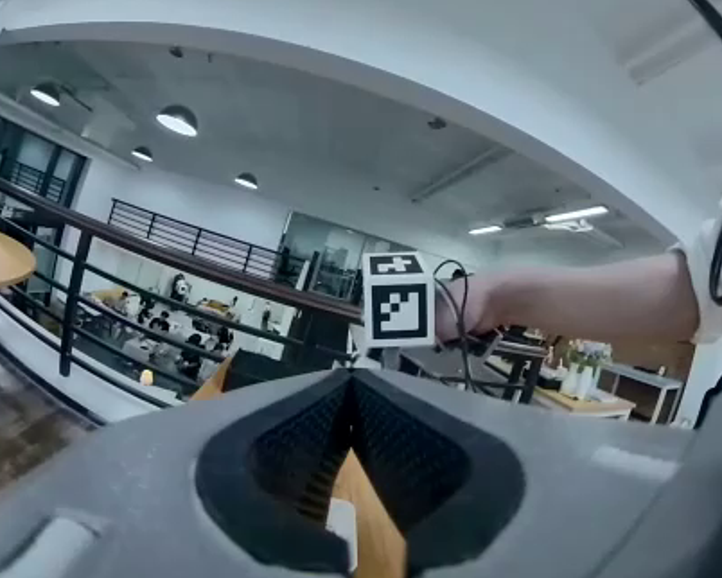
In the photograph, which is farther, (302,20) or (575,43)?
(575,43)

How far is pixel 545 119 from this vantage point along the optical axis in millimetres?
1270

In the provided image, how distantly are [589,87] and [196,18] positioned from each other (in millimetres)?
2743

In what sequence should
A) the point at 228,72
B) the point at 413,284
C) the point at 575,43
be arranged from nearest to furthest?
1. the point at 413,284
2. the point at 575,43
3. the point at 228,72

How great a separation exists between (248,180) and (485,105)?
567.8 centimetres

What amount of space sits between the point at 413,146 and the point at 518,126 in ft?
11.286

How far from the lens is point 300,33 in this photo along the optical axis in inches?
39.45

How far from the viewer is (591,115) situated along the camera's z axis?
135.2cm

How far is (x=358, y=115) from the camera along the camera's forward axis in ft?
12.289

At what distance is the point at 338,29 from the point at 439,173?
4.453m

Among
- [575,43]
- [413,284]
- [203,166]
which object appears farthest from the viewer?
[203,166]

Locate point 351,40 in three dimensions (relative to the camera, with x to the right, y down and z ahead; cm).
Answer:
(-4.7, -128.0, 104.9)

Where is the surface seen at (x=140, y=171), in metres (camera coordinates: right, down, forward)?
(-6.079, -2.989, 5.729)

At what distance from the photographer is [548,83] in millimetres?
1275

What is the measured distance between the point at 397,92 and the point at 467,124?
46.3 cm

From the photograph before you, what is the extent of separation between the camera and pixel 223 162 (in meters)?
5.922

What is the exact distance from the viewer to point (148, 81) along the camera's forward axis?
3473 millimetres

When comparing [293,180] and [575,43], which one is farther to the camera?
[293,180]

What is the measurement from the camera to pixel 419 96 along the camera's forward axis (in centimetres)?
121.7

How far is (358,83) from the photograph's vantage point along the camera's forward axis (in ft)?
4.035

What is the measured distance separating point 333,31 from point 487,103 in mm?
938

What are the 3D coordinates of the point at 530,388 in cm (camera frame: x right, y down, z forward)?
(99.1, 61.9, 146.2)
